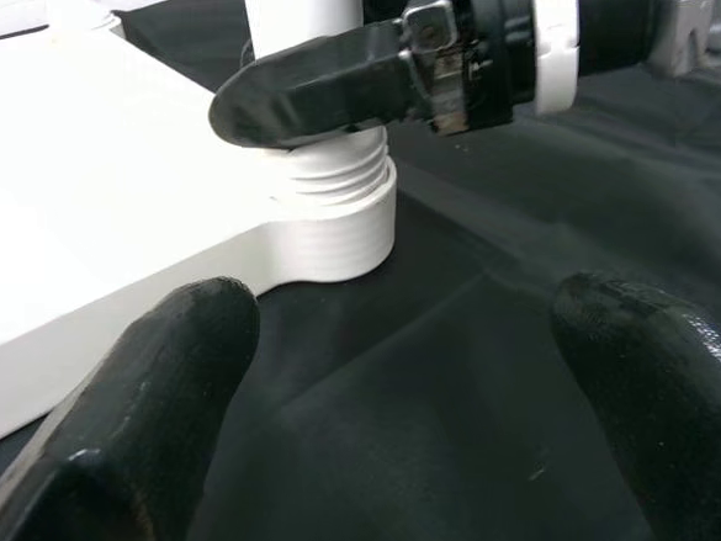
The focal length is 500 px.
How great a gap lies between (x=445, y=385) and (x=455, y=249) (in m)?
0.075

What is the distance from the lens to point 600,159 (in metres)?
0.280

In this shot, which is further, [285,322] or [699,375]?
[285,322]

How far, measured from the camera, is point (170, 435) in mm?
65

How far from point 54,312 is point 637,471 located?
0.155 m

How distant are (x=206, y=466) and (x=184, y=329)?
2.2 centimetres

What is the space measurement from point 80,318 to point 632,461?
0.150 meters

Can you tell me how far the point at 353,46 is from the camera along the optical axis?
13.4 centimetres

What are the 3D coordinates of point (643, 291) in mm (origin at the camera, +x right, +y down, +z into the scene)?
(45, 3, 79)

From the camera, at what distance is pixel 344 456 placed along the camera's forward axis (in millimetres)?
156

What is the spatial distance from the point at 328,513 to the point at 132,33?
1.633 feet

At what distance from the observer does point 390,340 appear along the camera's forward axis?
190mm

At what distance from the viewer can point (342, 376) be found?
17.9 cm

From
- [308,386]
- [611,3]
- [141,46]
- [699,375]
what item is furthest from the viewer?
[141,46]

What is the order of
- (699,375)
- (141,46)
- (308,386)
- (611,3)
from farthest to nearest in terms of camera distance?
(141,46), (308,386), (611,3), (699,375)

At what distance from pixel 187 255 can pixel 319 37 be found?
0.082 meters

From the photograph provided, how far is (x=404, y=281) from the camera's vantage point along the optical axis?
0.213 metres

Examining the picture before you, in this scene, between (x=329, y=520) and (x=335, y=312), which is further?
(x=335, y=312)

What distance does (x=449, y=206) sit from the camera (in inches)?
9.98

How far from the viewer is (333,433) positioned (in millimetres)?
162

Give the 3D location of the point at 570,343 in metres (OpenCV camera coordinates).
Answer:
(0.040, 0.014, 0.095)

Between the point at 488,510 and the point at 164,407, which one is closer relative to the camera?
the point at 164,407

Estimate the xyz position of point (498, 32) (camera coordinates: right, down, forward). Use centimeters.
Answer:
(3.8, -6.6, 13.8)
